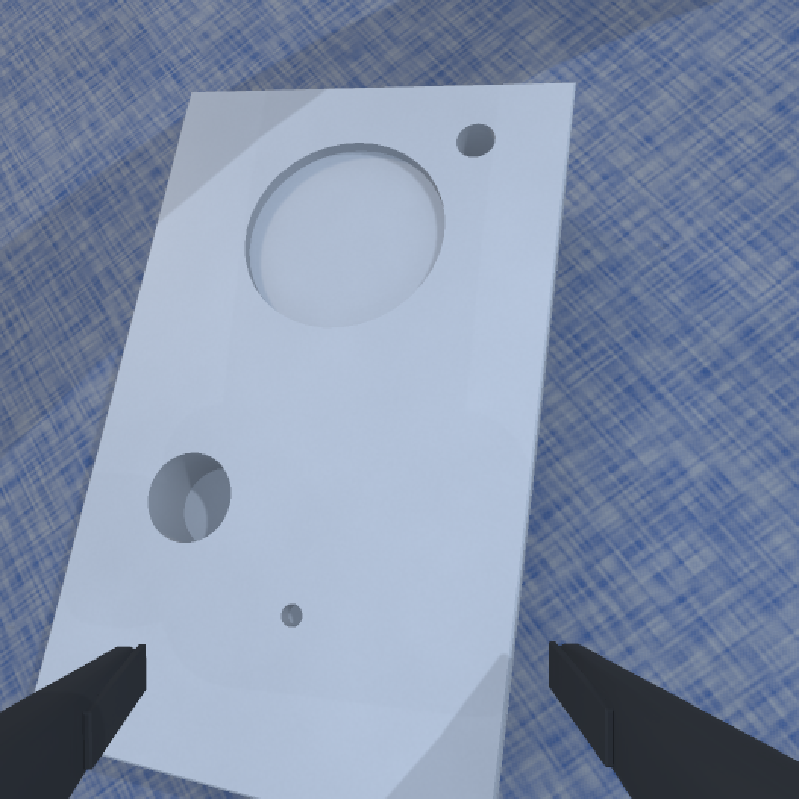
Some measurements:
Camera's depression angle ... 71°
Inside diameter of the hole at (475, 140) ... 1.0 cm
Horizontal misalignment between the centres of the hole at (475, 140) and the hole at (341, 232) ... 4.0 cm
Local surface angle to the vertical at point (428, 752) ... 90°
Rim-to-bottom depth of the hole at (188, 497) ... 2.0 cm
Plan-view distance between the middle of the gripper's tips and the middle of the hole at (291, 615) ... 1.9 cm
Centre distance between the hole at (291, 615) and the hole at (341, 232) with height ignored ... 9.3 cm
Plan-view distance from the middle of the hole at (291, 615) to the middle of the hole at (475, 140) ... 12.2 cm
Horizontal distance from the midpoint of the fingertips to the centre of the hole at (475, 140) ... 12.5 cm
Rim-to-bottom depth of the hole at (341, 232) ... 0.3 cm
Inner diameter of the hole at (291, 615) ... 0.5 cm
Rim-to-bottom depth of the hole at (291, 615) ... 0.5 cm
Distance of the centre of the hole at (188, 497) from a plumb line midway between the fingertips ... 5.6 cm
